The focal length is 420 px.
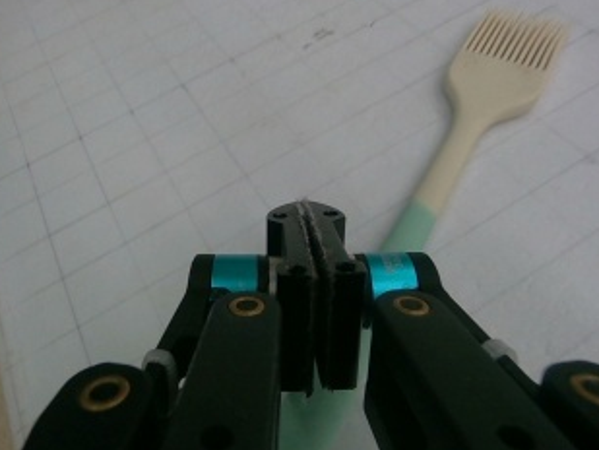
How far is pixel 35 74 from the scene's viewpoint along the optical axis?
188mm

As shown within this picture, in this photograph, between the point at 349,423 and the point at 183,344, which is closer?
the point at 183,344

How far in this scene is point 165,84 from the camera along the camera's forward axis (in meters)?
0.176

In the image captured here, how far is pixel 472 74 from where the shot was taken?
154mm

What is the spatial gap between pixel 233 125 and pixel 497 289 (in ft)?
0.346

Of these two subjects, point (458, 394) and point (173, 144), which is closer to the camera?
point (458, 394)

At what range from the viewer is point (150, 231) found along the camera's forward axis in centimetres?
14.1

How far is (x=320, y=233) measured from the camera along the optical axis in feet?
0.290

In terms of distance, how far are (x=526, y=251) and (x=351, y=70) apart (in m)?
0.092

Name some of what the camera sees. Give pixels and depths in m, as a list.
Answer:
- brush (477, 115): 0.146 m

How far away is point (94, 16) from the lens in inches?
8.15

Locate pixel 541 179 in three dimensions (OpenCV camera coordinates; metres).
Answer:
(0.075, -0.014, 0.140)

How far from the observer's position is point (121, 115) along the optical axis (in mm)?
170

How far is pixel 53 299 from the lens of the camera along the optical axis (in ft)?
0.429

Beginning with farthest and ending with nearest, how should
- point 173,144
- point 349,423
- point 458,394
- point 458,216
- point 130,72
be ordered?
point 130,72
point 173,144
point 458,216
point 349,423
point 458,394

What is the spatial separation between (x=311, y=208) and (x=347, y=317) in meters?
0.031

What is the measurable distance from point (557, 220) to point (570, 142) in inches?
1.23

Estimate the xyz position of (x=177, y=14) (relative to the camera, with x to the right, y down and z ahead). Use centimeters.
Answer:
(-6.0, -10.3, 20.0)
